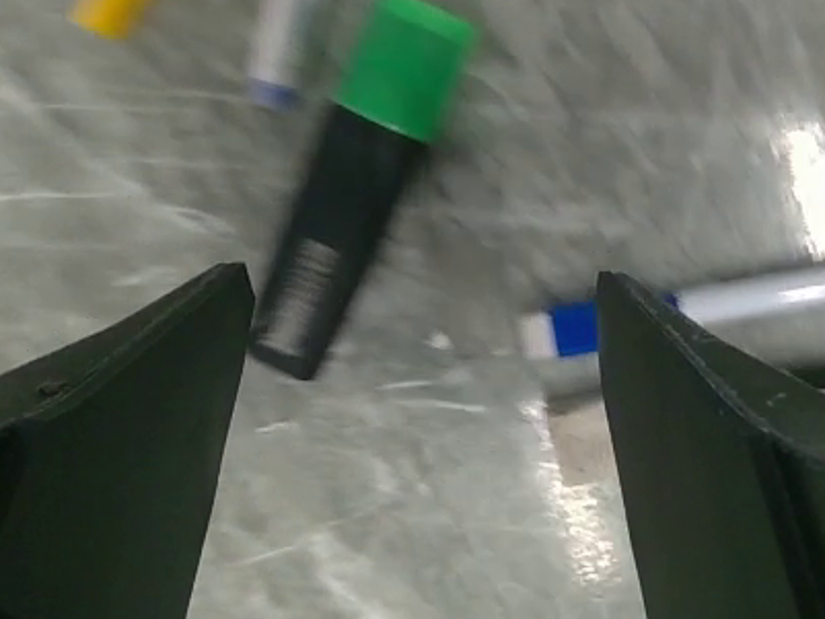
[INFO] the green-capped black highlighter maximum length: 0.103m
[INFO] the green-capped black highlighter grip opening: 0.024m
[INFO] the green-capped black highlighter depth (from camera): 0.201m
